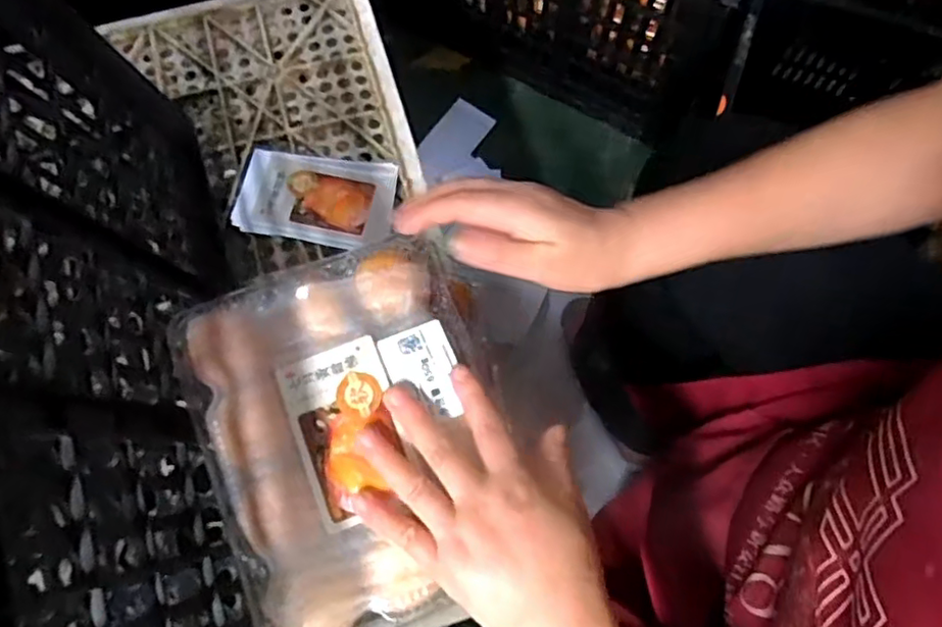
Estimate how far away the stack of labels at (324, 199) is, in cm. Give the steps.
Opposite edges: (238, 192), (393, 210)
Physical size ~ 13.9 cm
Apparent size = sqrt((393 - 238)**2 + (210 - 192)**2) = 156 px
Focal length ~ 640 px
Distance from the camera = focal length * physical size / apparent size = 640 * 13.9 / 156 = 57.0 cm
